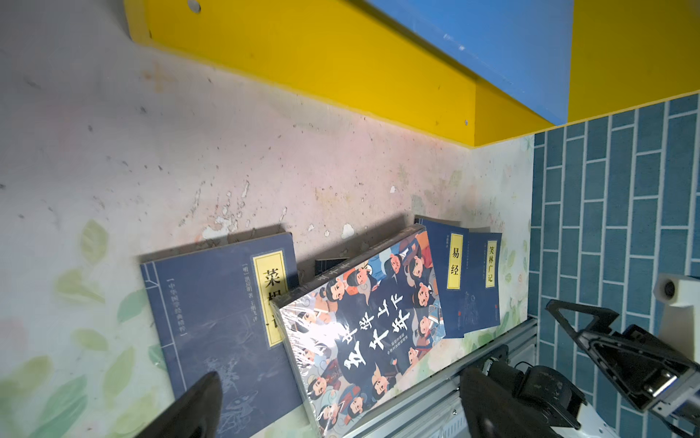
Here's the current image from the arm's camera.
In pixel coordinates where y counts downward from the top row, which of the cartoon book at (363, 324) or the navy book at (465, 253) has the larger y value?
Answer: the cartoon book
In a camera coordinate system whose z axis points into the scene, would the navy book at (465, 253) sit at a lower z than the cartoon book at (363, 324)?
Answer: no
